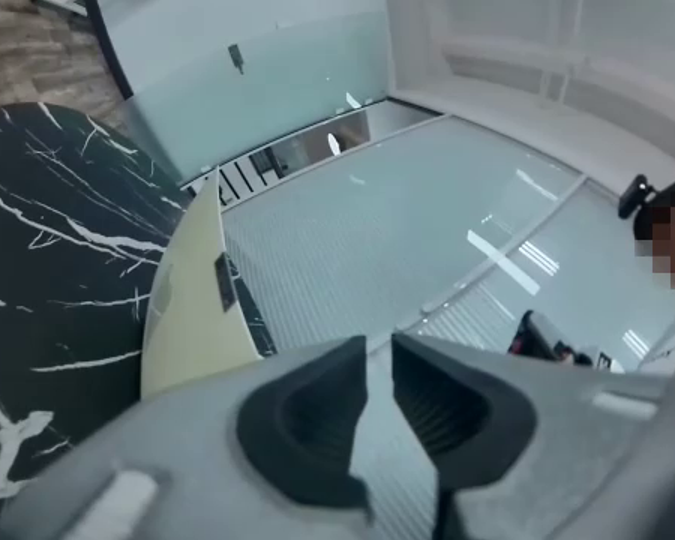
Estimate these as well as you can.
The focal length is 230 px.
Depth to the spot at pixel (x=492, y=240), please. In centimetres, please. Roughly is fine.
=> 75 centimetres
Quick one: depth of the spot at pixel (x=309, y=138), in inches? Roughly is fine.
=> 138 inches
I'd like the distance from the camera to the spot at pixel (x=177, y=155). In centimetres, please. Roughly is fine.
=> 165 centimetres
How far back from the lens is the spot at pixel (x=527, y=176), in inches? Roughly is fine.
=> 34 inches
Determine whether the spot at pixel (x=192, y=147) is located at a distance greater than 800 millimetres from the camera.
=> yep
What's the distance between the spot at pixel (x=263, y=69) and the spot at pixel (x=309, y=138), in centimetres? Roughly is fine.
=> 223 centimetres
